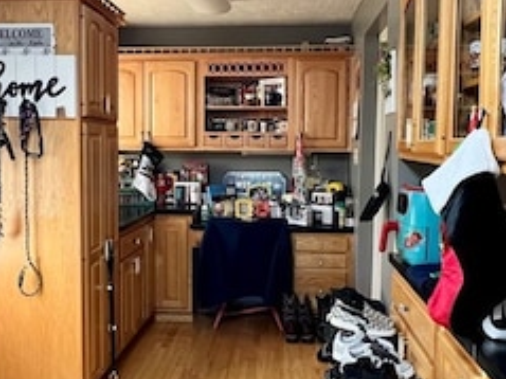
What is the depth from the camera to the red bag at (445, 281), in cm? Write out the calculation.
Edges: (455, 252), (435, 323)
Physical size across the line of sight ~ 21.1 cm
Size in the image = sqrt((455 - 435)**2 + (323 - 252)**2) = 74 px
Focal length ~ 580 px
Depth = focal length * physical size / size in the image = 580 * 21.1 / 74 = 165.4 cm
